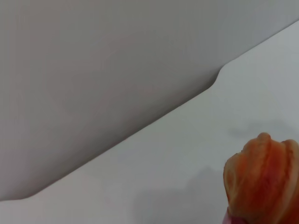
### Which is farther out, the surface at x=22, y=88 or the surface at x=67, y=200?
the surface at x=67, y=200

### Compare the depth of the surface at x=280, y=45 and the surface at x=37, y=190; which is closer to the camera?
the surface at x=37, y=190

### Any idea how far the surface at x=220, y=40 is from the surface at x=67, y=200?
321 mm

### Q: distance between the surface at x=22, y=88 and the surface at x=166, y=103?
229 mm

